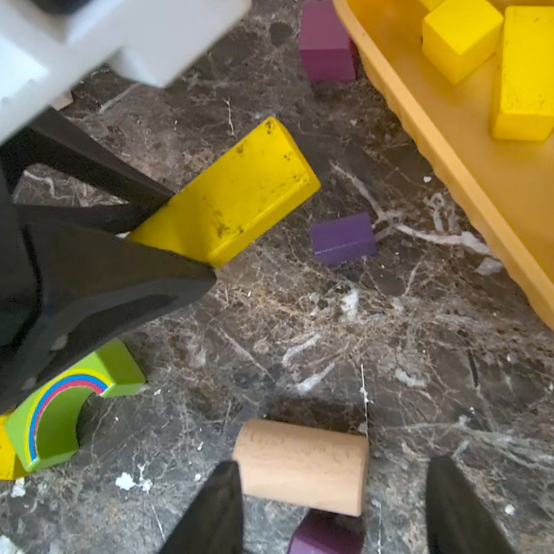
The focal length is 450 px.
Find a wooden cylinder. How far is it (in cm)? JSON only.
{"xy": [302, 465], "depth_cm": 19.7}
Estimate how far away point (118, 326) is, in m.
0.15
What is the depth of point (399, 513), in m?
0.21
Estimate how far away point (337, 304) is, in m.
0.24
